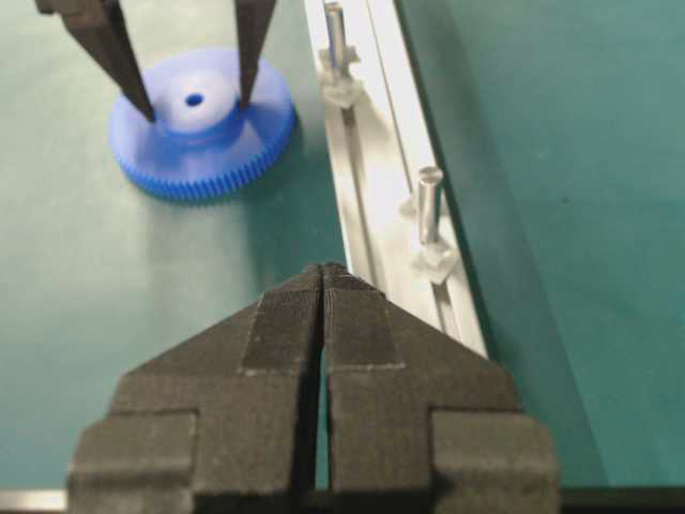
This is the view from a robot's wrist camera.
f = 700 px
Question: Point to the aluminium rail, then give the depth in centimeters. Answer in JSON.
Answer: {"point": [368, 213], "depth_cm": 37.8}

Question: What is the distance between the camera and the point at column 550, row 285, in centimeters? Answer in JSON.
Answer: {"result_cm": 36.7}

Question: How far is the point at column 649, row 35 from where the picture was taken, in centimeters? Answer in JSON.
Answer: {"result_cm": 44.5}

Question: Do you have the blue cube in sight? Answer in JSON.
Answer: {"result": false}

